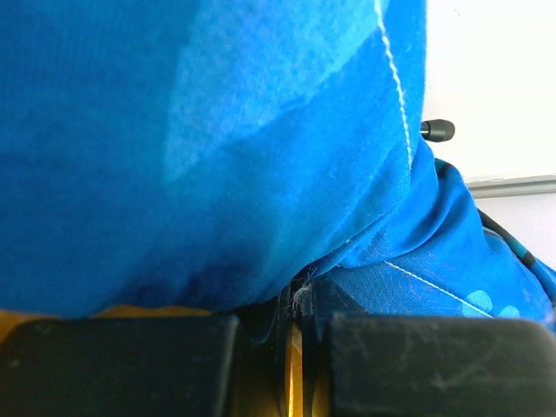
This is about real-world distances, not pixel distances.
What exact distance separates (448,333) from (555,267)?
31.14 inches

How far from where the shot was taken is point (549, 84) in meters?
0.397

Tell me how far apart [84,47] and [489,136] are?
0.596 m

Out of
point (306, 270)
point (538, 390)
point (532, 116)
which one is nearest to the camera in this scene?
point (538, 390)

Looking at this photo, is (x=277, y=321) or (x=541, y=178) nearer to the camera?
(x=277, y=321)

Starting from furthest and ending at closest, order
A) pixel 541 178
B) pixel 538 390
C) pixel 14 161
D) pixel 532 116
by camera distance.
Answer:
pixel 541 178, pixel 532 116, pixel 14 161, pixel 538 390

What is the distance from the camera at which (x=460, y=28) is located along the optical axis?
1.098 ft

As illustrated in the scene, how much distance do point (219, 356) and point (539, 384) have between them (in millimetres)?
26

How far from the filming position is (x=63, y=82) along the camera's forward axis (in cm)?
6.4

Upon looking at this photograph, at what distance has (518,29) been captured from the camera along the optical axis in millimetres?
326

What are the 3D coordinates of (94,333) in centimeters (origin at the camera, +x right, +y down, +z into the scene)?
(-1.6, 1.1, 3.3)

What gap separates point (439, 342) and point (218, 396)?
19 mm

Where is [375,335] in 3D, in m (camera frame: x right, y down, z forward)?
(0.008, 0.011, 0.032)

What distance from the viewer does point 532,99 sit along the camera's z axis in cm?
43.2

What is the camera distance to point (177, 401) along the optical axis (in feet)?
0.096

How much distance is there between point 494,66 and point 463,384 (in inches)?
17.43

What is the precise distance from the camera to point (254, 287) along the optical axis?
0.089 meters

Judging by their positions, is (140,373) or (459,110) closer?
(140,373)

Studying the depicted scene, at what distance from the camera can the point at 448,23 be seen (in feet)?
1.089

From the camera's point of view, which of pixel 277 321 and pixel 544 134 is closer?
pixel 277 321

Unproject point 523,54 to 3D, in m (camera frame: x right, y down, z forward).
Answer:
(0.243, -0.152, 0.358)

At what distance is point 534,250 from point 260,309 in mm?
769

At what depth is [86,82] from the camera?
0.212 ft
